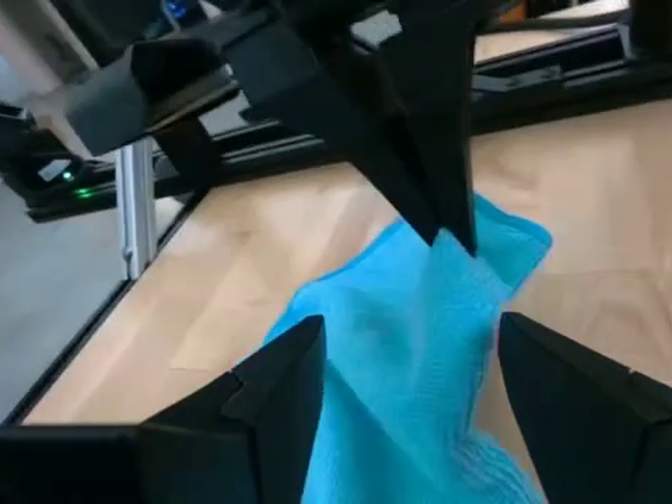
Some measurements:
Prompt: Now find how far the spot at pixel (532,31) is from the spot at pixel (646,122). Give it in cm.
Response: In the real scene, the spot at pixel (646,122) and the spot at pixel (532,31) are separated by 16.6 centimetres, point to point.

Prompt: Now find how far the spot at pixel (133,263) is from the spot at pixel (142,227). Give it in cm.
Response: In the real scene, the spot at pixel (142,227) and the spot at pixel (133,263) are separated by 2.8 centimetres, point to point.

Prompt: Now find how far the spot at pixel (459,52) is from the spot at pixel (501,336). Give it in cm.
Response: In the real scene, the spot at pixel (501,336) and the spot at pixel (459,52) are separated by 6.8 centimetres, point to point.

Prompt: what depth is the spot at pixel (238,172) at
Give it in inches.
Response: The spot at pixel (238,172) is at a depth of 15.4 inches.

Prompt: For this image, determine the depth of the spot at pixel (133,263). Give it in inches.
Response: The depth of the spot at pixel (133,263) is 13.7 inches.

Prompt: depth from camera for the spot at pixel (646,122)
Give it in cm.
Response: The z-distance from the camera to the spot at pixel (646,122) is 22.9 centimetres.

